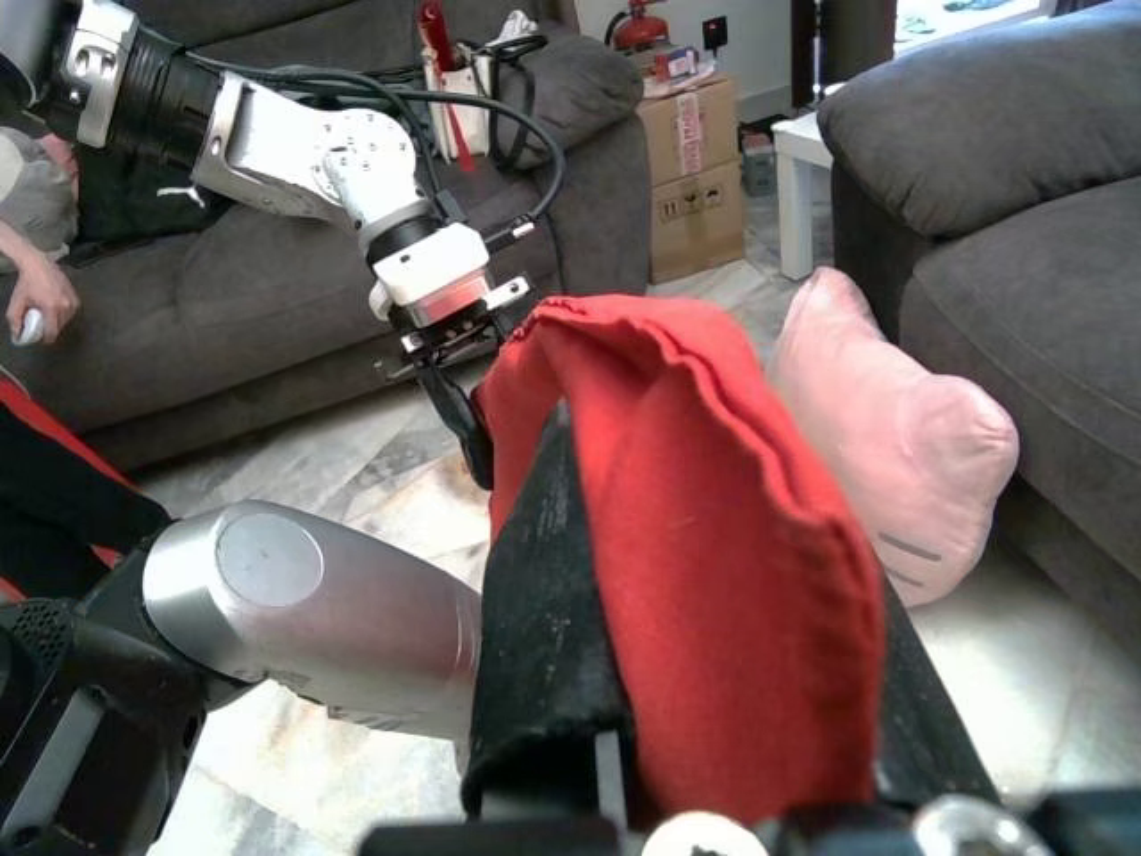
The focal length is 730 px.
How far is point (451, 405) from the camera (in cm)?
40.7
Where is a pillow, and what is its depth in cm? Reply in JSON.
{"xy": [917, 444], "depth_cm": 77.2}
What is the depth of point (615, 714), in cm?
7.1
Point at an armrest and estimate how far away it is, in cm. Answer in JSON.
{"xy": [976, 129], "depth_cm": 80.0}
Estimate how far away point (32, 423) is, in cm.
112.9
